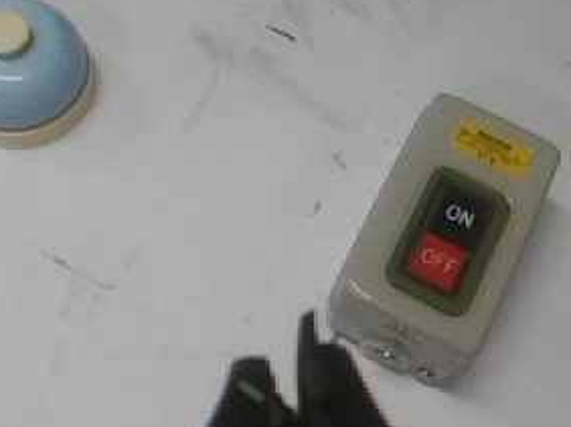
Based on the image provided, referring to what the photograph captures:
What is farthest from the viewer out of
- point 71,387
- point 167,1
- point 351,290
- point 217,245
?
point 167,1

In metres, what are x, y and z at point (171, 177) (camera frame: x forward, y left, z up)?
(0.420, 0.048, 0.015)

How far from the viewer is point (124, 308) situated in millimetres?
399

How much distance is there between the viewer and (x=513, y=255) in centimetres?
36.9

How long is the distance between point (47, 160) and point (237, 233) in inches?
3.37

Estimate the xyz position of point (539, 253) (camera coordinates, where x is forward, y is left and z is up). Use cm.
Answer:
(42.5, -10.7, -1.7)

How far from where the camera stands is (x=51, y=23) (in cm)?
40.1

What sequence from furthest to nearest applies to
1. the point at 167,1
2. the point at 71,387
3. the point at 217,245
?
the point at 167,1, the point at 217,245, the point at 71,387

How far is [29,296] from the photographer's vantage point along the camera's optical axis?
1.300 feet

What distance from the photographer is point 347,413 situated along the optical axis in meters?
0.10

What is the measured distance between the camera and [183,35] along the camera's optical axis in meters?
0.44

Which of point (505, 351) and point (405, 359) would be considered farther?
point (505, 351)

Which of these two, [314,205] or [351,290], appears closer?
[351,290]

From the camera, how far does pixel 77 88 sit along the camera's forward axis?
408mm

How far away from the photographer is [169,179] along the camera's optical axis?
16.52 inches

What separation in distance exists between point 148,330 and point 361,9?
178 millimetres

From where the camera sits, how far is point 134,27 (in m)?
0.44

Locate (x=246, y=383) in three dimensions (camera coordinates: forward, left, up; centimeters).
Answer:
(10.8, 0.4, -1.8)

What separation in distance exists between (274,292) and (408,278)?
0.225 feet

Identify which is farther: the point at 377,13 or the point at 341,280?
the point at 377,13

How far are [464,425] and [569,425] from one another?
0.04 meters

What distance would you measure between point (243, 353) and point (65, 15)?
6.72 inches
